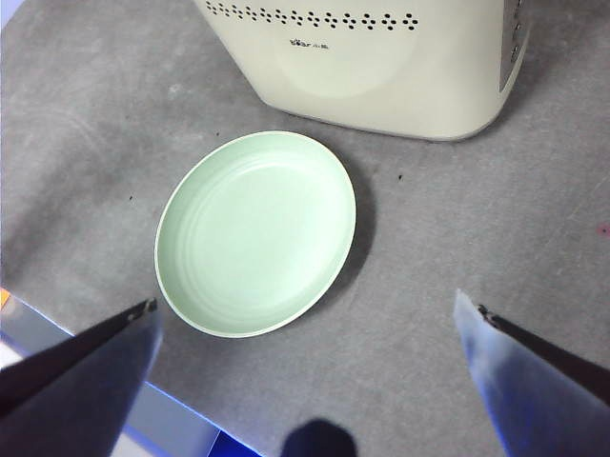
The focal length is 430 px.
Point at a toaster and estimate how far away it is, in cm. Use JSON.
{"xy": [420, 69], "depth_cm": 29.4}
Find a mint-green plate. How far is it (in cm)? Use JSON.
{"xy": [254, 232], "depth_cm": 40.9}
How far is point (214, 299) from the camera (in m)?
0.395
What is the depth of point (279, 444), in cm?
33.5
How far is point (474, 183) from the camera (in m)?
0.362
